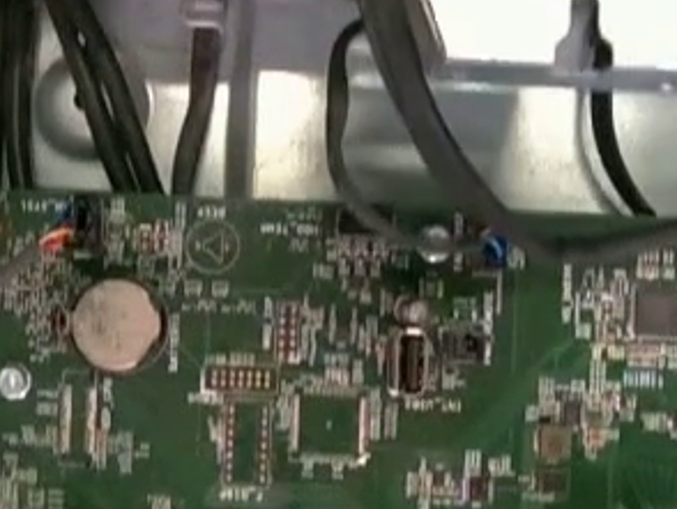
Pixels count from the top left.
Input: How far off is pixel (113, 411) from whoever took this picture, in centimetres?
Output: 20 centimetres.
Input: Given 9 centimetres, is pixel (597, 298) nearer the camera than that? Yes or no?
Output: No.
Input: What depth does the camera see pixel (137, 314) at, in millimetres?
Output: 200 millimetres.
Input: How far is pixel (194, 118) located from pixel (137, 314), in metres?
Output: 0.05 metres.
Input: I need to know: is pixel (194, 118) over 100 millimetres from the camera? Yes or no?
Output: Yes.
